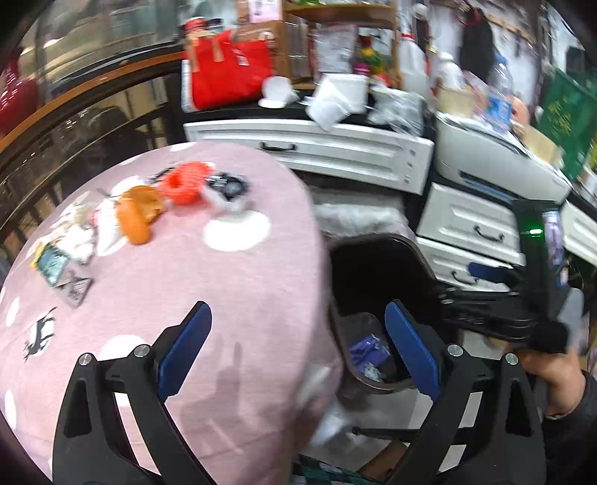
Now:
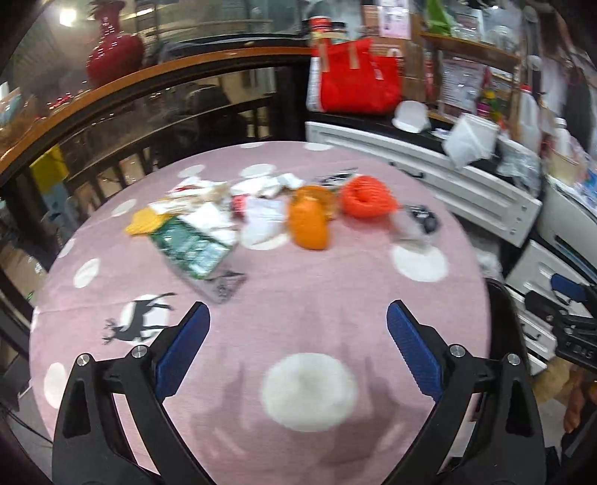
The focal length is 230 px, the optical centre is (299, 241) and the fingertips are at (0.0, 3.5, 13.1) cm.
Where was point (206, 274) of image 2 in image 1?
[55, 282]
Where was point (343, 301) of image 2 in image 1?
[156, 285]
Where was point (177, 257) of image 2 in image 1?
[44, 274]
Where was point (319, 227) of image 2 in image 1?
[137, 222]
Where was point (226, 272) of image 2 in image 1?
[74, 278]
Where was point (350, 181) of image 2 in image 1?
[172, 172]
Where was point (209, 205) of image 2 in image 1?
[75, 226]
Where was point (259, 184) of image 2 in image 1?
[111, 197]
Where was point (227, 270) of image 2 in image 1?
[74, 276]
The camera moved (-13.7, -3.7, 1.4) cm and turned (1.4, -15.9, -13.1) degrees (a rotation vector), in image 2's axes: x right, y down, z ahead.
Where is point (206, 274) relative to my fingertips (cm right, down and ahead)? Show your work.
Same point in image 1: (55, 282)
Lens distortion: too large to triangulate
Depth by eye ≈ 18.7 cm
Right of the camera ≈ -8.1 cm
Down from the camera ≈ 2.8 cm
From the fingertips = (right, down, depth) − fingertips = (-8.1, 2.8, 18.7) − (0.0, 3.5, 13.1) = (-8.1, -0.7, 5.6) cm
Between the fingers? no
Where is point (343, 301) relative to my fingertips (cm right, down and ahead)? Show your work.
Same point in image 1: (156, 285)
Lens distortion: too large to triangulate
Depth by eye ≈ 21.1 cm
Right of the camera ≈ 4.2 cm
Down from the camera ≈ 5.7 cm
From the fingertips = (right, down, depth) − fingertips = (4.2, 5.7, 21.1) − (0.0, 3.5, 13.1) = (4.2, 2.2, 8.0) cm
Between the fingers? no
